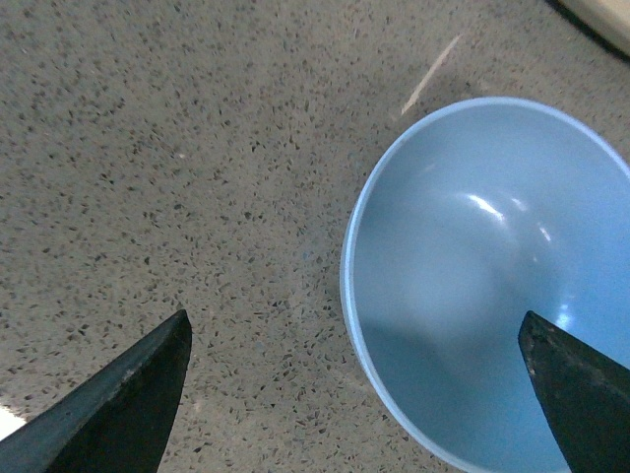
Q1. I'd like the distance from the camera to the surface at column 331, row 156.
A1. Approximately 187 millimeters

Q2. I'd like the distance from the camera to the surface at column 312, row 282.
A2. Approximately 176 millimeters

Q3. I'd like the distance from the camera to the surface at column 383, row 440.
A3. Approximately 174 millimeters

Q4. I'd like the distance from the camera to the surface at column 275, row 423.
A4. Approximately 163 millimeters

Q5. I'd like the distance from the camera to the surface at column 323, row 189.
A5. Approximately 184 millimeters

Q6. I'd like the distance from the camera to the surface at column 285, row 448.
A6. Approximately 163 millimeters

